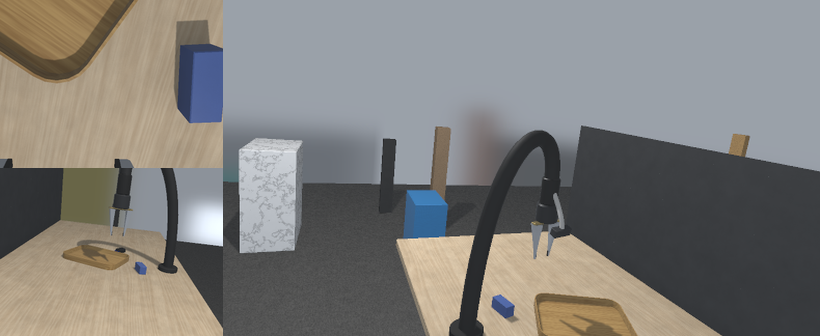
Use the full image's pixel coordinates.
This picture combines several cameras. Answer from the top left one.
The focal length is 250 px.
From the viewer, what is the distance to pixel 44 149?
289 mm

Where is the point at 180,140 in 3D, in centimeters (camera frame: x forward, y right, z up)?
(29.9, 7.5, -6.2)

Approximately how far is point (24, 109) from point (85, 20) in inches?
4.63

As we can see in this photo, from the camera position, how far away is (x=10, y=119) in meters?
0.273

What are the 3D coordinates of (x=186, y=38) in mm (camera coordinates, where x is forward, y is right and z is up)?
(262, 75, 46)

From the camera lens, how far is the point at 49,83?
26.4 cm

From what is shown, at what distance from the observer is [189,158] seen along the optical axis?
30.8 cm

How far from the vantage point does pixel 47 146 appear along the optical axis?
28.8 cm

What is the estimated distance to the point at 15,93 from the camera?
26.4 centimetres

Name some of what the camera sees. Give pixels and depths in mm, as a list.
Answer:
- block (202, 82): 240 mm

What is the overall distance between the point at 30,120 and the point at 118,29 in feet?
0.454

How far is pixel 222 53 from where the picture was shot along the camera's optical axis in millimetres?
233

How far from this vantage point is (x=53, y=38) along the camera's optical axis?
0.246m
